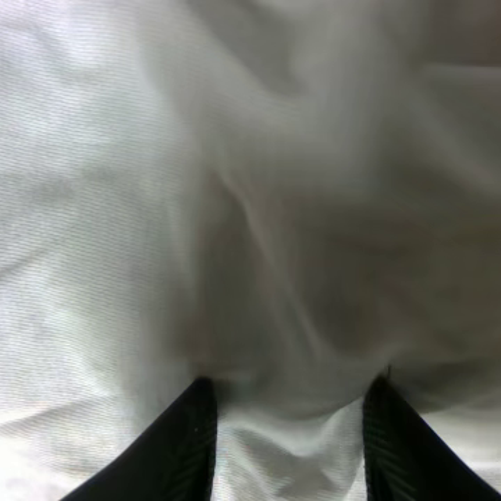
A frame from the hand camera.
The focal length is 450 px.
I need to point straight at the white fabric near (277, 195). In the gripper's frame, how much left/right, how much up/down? It's 0.1 in left and 1.6 in up in the gripper's frame.
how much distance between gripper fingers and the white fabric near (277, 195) The gap is 1.9 in.
